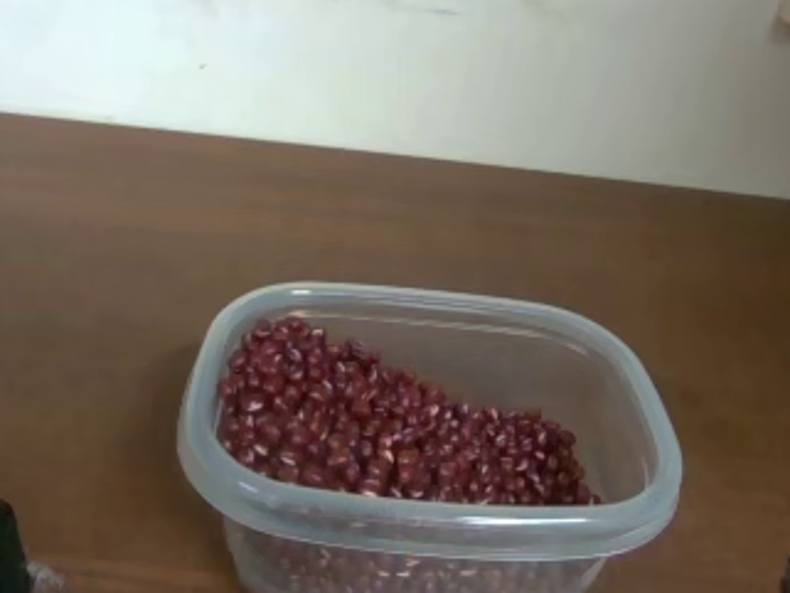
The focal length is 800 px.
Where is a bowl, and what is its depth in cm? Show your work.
Position in the image: (343, 554)
Edges: (178, 438), (681, 477)
Span in pixels = √((681 - 178)² + (477 - 438)²) = 505 px
Physical span ≈ 15.6 cm
Distance = focal length × physical span / span in pixels = 800 × 15.6 / 505 = 24.7 cm
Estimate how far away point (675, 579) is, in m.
0.311
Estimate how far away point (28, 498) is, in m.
0.298
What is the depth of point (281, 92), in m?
0.603
